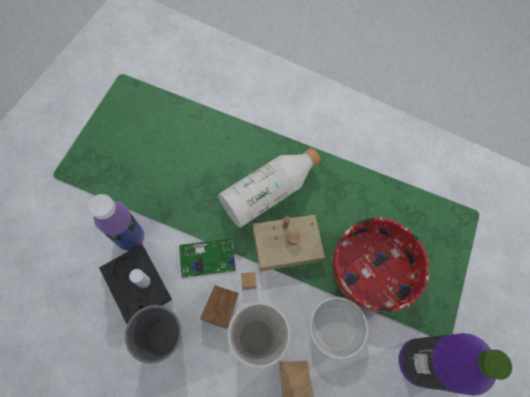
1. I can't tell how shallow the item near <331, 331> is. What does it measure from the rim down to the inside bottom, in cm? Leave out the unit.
3.0
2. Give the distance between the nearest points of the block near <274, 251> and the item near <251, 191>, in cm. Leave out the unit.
0.7
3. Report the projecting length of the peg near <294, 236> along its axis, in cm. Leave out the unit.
1.7
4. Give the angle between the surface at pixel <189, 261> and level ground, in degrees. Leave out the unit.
0
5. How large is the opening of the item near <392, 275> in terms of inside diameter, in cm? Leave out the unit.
13.5
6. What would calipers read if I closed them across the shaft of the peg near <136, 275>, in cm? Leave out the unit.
1.9
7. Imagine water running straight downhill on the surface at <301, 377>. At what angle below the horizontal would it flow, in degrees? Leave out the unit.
45
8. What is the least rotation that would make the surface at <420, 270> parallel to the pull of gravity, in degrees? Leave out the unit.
6
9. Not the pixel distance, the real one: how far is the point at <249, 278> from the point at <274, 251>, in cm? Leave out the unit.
5.6
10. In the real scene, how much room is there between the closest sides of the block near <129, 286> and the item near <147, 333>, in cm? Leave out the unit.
1.4
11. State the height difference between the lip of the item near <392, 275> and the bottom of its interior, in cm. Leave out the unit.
4.4
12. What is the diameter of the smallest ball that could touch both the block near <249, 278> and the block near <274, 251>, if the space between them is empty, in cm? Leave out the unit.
0.8
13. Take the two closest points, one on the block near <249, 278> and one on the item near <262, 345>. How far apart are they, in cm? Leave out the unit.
4.3
